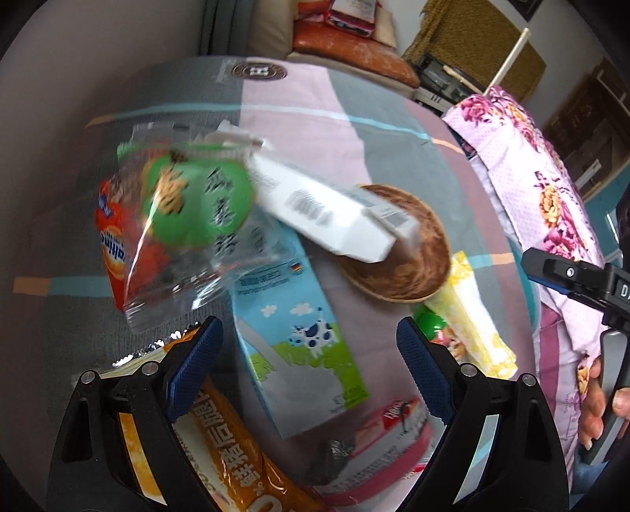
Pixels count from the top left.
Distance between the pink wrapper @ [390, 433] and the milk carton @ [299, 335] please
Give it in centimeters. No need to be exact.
8 cm or so.
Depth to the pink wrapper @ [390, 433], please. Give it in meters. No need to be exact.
Depth: 0.10 m.
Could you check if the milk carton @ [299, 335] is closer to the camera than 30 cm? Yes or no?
yes
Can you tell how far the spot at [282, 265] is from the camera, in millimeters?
Around 123 mm.
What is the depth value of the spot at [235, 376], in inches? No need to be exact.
Somewhere near 5 in.
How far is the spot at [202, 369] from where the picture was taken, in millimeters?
I'd estimate 83 mm.
